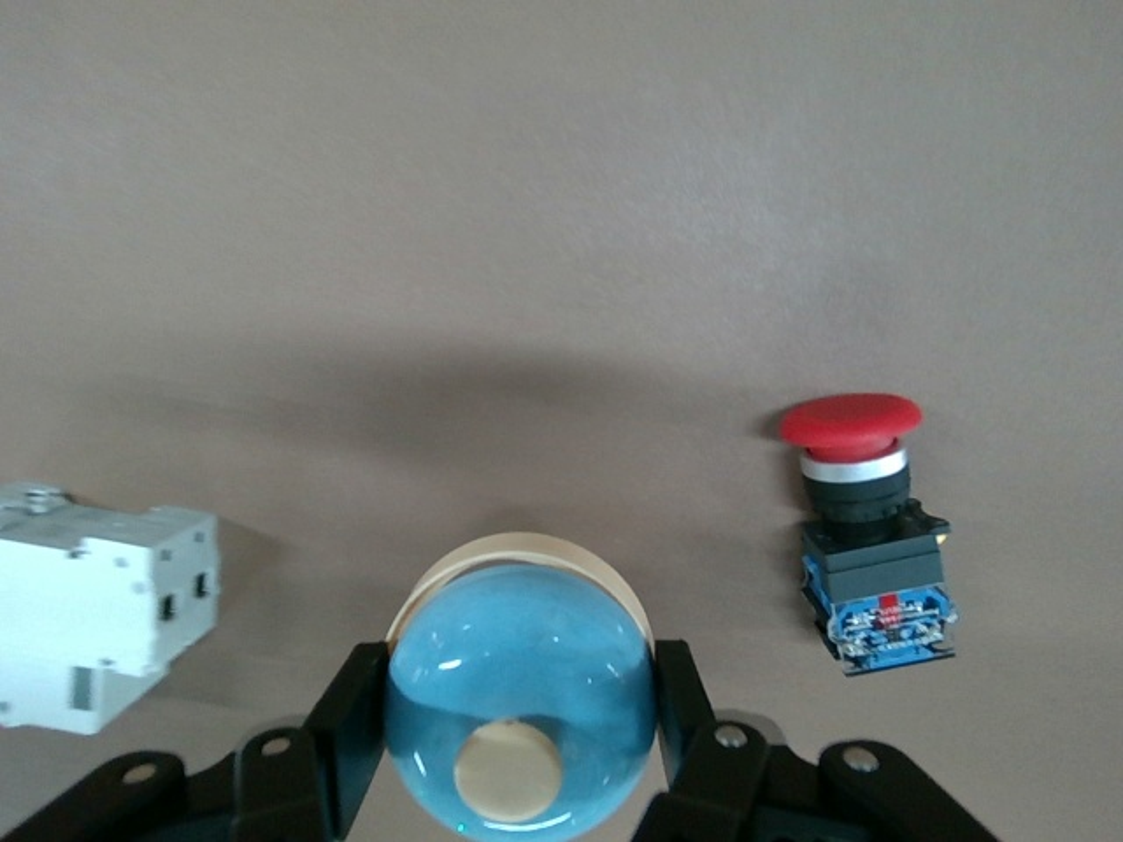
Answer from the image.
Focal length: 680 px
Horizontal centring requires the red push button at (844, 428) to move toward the left.
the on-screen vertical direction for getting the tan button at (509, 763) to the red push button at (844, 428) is up
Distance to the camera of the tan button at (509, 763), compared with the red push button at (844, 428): closer.
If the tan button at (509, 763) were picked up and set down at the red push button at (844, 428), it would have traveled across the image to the right.
